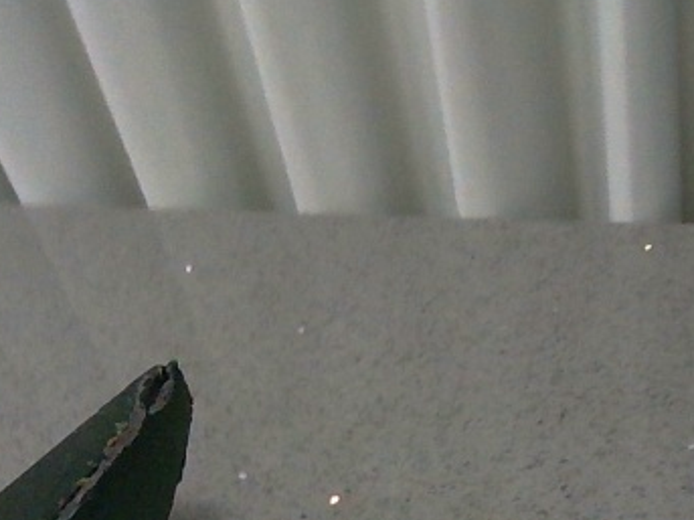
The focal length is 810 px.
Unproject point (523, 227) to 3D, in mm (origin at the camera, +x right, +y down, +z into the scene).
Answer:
(132, -24, 594)

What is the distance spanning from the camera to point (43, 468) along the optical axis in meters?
0.082

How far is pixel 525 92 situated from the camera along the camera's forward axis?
0.574 meters

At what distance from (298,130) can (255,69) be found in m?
0.069

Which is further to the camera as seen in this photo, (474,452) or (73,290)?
(73,290)

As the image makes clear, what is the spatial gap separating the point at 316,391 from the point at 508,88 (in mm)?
255

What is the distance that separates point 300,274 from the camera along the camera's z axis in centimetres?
60.7

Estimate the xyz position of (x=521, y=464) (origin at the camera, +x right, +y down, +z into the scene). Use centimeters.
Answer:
(8.8, 10.3, 40.8)

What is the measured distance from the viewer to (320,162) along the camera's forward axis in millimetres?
661

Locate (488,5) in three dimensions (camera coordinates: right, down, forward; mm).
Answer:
(97, -175, 535)

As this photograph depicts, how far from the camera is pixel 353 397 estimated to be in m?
0.479

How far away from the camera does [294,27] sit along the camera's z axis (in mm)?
597

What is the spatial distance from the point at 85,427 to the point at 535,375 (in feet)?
1.303

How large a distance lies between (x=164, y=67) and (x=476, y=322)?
1.136ft

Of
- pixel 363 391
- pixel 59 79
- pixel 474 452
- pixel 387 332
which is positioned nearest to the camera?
pixel 474 452

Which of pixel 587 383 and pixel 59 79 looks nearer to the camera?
pixel 587 383

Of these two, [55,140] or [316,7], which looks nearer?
[316,7]

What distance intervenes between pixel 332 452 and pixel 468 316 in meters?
0.130

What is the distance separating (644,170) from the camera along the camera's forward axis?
1.789 ft

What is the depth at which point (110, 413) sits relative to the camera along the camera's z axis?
0.089 m

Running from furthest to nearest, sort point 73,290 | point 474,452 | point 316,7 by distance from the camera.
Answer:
point 73,290
point 316,7
point 474,452

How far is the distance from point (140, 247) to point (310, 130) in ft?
0.595

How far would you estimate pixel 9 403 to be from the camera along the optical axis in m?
0.557
